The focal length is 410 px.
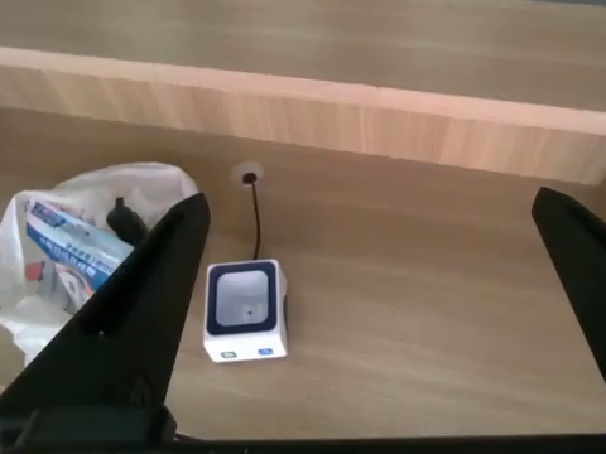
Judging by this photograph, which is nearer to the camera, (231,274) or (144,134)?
(231,274)

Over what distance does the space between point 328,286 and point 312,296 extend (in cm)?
2.7

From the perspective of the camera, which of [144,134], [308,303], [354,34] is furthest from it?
[144,134]

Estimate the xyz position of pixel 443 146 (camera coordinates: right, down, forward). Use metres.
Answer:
(0.230, -0.132, 0.656)

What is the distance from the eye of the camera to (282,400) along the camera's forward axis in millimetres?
513

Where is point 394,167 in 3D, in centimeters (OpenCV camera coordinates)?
(15.7, -10.3, 69.3)

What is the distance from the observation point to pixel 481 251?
596 millimetres

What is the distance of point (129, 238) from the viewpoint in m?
0.53

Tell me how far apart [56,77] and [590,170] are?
3.001 ft

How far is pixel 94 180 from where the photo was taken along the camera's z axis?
60.0 cm

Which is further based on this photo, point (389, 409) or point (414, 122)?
point (414, 122)

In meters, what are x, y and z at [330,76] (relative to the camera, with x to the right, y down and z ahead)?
(0.029, -0.159, 0.432)

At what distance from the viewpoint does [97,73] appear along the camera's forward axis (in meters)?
0.51

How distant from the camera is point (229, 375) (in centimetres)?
53.6

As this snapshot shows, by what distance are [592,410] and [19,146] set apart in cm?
99.6

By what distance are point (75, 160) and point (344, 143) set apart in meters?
0.48

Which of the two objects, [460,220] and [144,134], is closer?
[460,220]

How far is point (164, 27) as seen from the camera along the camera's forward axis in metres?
0.51

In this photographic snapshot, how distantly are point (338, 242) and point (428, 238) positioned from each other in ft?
0.45

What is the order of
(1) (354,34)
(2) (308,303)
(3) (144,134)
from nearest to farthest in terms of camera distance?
1. (1) (354,34)
2. (2) (308,303)
3. (3) (144,134)

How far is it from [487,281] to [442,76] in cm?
30.3

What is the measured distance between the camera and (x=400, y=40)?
460 millimetres

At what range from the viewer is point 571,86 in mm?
400
